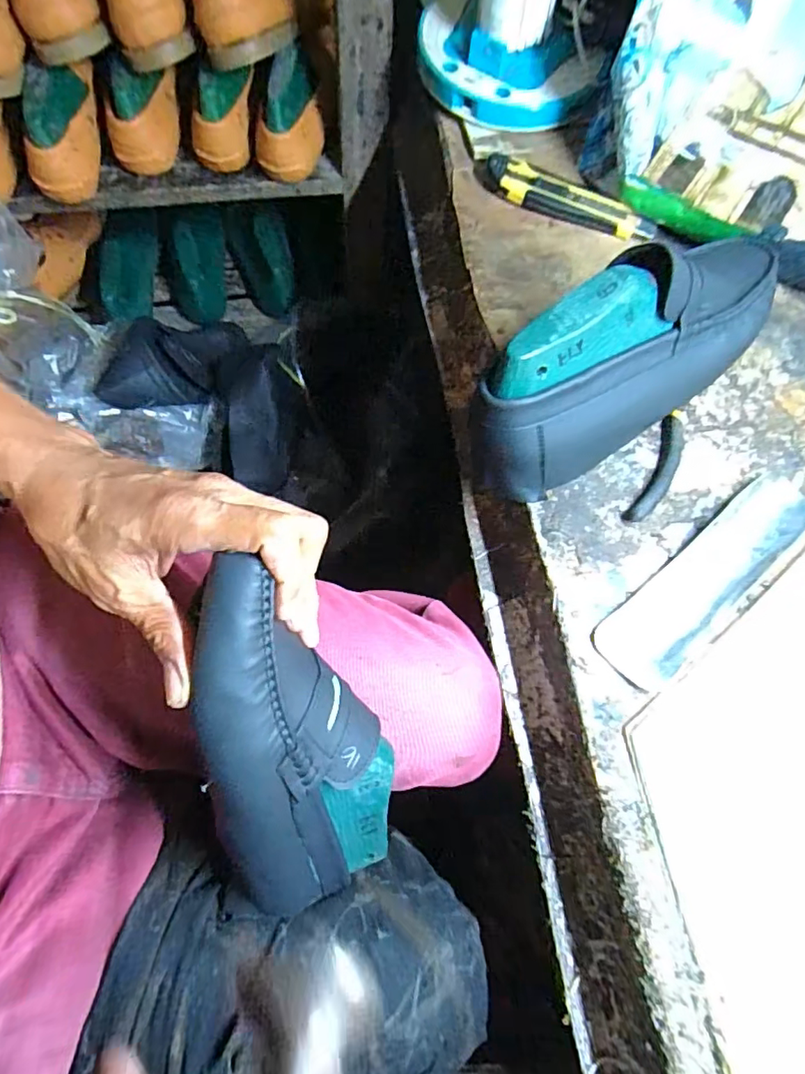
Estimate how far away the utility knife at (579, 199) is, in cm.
48.9
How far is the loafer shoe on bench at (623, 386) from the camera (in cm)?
39.0
